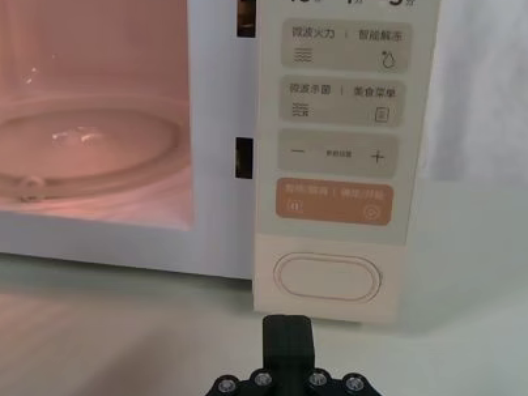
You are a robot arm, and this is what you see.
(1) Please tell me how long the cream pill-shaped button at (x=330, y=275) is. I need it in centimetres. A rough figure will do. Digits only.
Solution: 6
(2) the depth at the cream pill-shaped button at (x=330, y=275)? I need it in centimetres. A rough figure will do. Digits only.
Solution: 28
